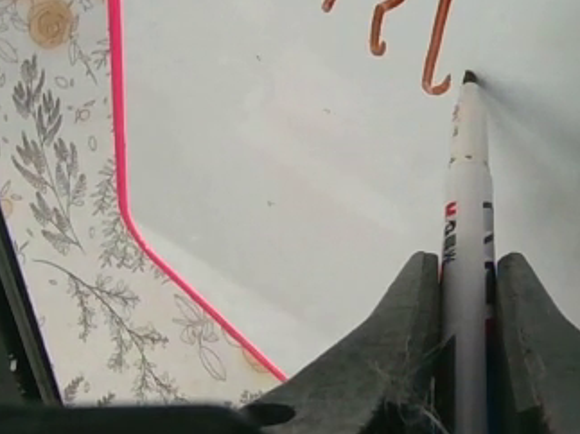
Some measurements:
A string stretched from the point at (365, 164) to the point at (83, 47) would measure 26.7 cm.
Of the point at (176, 49) and the point at (370, 381), the one farther from the camera is the point at (176, 49).
distance from the point at (176, 49) to the point at (370, 381) is roughly 20.6 cm
